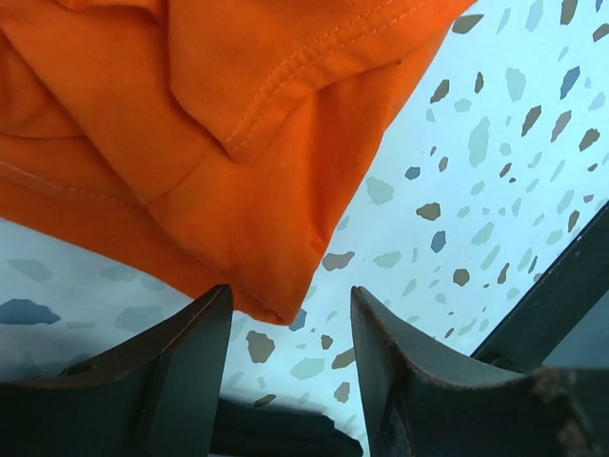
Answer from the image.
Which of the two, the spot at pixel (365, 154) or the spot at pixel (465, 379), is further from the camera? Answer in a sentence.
Between the spot at pixel (365, 154) and the spot at pixel (465, 379), the more distant from the lens is the spot at pixel (365, 154).
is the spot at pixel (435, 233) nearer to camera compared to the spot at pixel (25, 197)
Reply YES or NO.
NO
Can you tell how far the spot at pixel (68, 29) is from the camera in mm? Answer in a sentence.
The range from the camera to the spot at pixel (68, 29) is 99 mm.
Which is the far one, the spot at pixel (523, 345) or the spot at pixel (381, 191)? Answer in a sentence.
In this photo, of the spot at pixel (523, 345) and the spot at pixel (381, 191), the more distant one is the spot at pixel (523, 345).
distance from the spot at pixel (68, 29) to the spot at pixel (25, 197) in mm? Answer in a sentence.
The Euclidean distance from the spot at pixel (68, 29) to the spot at pixel (25, 197) measures 58 mm.
